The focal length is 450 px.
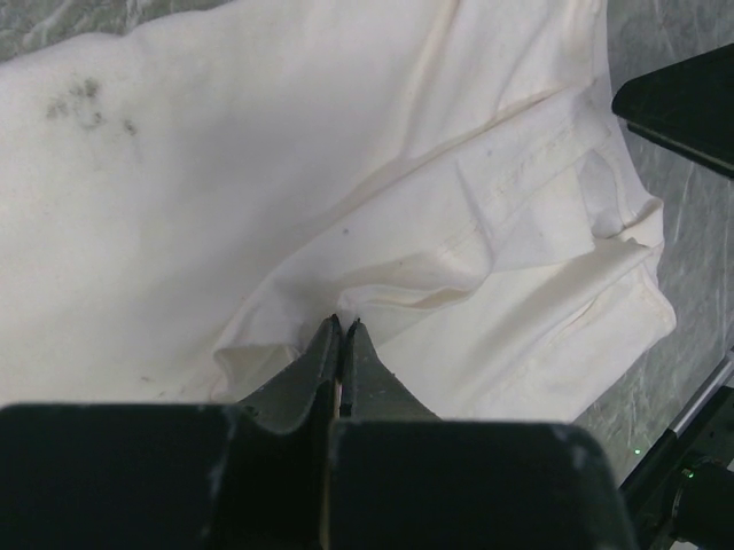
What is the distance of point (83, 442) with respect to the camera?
3.2cm

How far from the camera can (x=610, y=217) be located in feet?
0.880

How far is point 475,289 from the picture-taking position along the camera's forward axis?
0.665 feet

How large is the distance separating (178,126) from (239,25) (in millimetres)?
40

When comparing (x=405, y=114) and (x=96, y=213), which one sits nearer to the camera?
(x=96, y=213)

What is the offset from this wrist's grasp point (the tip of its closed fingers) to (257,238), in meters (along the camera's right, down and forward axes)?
(-0.033, -0.032, 0.013)

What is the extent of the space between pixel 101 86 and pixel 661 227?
1.002 feet

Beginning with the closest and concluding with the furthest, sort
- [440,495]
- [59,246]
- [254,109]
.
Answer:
[440,495] < [59,246] < [254,109]

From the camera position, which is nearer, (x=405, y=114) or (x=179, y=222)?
(x=179, y=222)

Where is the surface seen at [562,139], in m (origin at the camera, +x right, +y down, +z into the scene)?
(0.095, -0.067, 0.215)

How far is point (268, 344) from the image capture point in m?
0.168

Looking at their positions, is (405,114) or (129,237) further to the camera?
(405,114)

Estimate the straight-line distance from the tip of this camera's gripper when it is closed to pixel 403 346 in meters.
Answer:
0.056

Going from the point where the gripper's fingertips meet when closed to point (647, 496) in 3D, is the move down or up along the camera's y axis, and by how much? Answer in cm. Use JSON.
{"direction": "down", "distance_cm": 14.5}

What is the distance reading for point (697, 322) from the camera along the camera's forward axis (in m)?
0.348

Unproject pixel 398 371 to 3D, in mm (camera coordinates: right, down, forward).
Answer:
(15, 42, 199)

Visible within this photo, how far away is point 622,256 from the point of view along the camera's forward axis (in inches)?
9.31

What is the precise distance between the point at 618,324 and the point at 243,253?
0.747 ft

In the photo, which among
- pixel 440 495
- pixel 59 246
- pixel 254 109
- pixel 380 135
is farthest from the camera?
pixel 380 135

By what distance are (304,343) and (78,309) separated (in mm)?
76

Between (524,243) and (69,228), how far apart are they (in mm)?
186

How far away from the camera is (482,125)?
0.196 m

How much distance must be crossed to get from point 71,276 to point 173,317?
0.107 feet

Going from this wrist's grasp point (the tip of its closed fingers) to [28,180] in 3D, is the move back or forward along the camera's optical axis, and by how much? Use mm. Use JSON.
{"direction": "back", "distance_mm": 24}

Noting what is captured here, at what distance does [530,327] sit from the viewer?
0.745ft

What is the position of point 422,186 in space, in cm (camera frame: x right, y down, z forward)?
(2.3, -3.8, 18.4)

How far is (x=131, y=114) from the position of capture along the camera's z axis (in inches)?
5.31
